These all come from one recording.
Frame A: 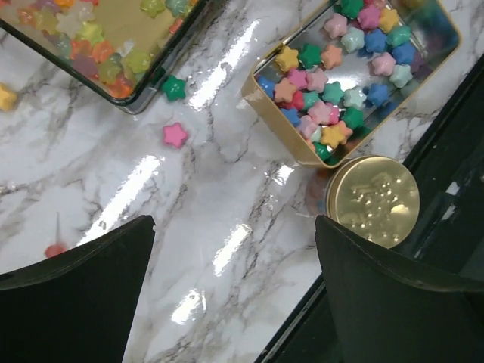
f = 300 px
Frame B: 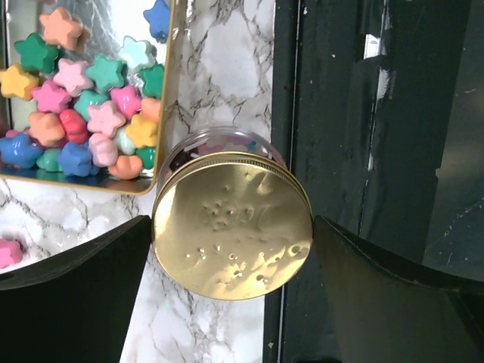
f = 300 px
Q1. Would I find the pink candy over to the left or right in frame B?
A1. left

